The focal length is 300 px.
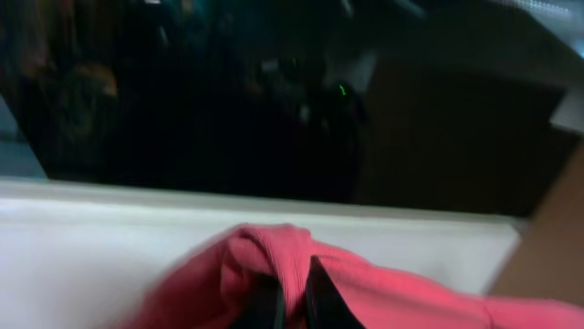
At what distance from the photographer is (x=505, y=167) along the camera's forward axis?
714 millimetres

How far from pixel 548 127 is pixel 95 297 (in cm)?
96.6

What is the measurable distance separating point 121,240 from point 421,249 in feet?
1.968

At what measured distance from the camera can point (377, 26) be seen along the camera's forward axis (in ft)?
1.392

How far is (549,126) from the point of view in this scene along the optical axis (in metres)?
0.701

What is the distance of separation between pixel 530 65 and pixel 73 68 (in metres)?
0.760

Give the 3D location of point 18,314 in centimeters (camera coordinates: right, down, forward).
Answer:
(-33.7, 18.3, 36.0)

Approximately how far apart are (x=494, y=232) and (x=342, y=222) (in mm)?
519

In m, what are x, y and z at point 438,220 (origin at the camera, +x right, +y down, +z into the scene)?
(0.333, 0.128, 0.681)

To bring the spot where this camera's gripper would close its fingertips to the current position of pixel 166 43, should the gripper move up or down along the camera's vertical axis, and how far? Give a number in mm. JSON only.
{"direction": "up", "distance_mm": 175}

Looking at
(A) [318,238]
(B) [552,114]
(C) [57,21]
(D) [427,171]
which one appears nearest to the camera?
(C) [57,21]

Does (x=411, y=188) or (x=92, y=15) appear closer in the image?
(x=92, y=15)

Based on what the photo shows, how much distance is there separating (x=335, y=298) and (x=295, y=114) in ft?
1.284

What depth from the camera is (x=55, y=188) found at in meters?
0.340

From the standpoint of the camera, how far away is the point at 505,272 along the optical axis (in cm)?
86.7

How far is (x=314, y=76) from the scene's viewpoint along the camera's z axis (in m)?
0.426

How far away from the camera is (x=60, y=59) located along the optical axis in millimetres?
314

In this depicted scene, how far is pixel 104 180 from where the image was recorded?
37.8cm

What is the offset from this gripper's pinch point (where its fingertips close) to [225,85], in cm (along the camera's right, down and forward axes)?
(-8.8, -13.8, 29.2)

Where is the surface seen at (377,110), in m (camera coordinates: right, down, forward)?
(0.139, -0.092, 0.495)

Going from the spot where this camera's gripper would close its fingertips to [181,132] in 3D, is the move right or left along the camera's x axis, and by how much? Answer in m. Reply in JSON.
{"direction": "left", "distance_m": 0.149}

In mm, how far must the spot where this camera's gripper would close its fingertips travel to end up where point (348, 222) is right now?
462

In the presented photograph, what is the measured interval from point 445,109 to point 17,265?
2.208 ft

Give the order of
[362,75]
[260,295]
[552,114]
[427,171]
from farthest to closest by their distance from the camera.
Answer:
[552,114], [427,171], [362,75], [260,295]

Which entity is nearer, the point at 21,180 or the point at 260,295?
the point at 260,295

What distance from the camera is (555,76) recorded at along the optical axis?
0.624 metres

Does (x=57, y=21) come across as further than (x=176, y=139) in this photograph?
No
